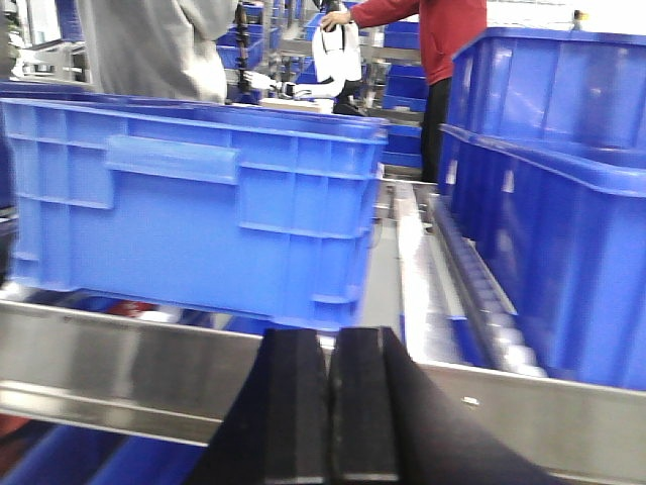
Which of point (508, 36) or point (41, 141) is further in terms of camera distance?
point (508, 36)

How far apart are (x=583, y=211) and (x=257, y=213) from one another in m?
0.24

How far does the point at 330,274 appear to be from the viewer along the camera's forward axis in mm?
413

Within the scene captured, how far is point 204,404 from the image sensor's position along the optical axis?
38.2 cm

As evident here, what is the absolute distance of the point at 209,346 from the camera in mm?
371

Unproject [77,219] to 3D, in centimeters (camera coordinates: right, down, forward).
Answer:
(-20.4, -0.5, 42.0)

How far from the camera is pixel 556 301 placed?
38.3 centimetres

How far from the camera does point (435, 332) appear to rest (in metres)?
0.49

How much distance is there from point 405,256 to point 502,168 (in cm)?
17.9

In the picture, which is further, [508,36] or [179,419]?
[508,36]

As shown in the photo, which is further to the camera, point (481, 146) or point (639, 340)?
point (481, 146)

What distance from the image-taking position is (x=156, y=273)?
0.42 m

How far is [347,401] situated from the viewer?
88 millimetres

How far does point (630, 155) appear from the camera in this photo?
71.3cm

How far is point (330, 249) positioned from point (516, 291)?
21.4 centimetres

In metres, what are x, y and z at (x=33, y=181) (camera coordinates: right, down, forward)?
(-0.235, -0.036, 0.412)

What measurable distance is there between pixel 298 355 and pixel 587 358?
1.091 feet

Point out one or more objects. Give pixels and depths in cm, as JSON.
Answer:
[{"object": "blue bin", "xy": [203, 202], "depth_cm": 39.8}, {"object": "rail", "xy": [122, 369], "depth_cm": 38.7}]
